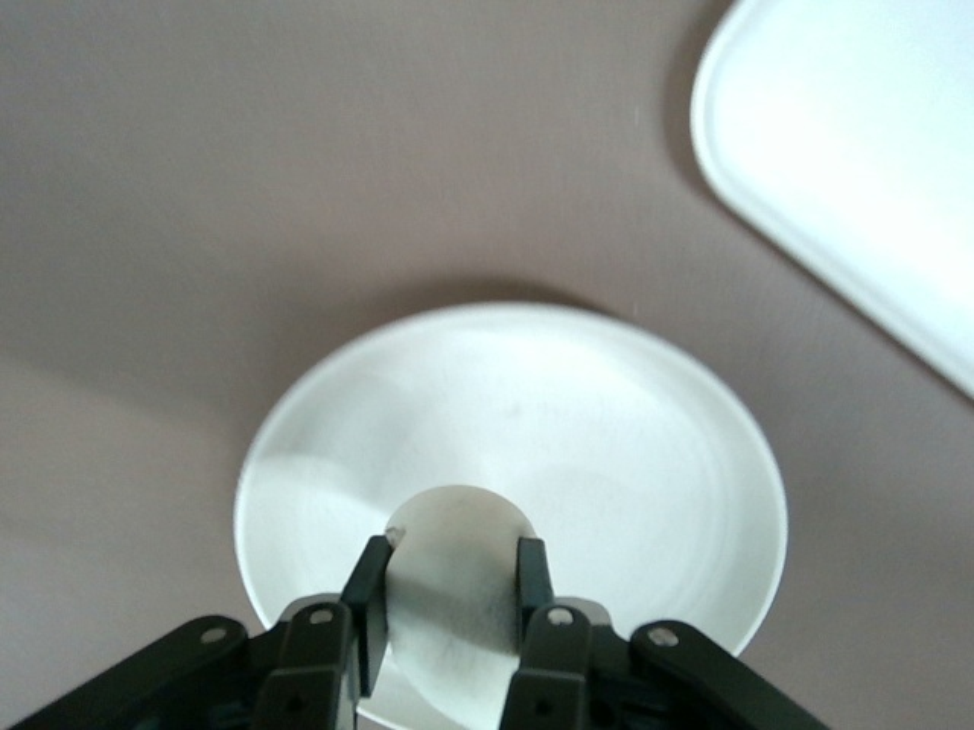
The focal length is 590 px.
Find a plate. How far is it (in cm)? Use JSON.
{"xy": [641, 470], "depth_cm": 21.9}
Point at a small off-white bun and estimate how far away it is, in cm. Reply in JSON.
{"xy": [451, 604], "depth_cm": 13.1}
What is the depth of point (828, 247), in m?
0.19
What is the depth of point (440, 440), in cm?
21.6
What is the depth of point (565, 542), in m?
0.23
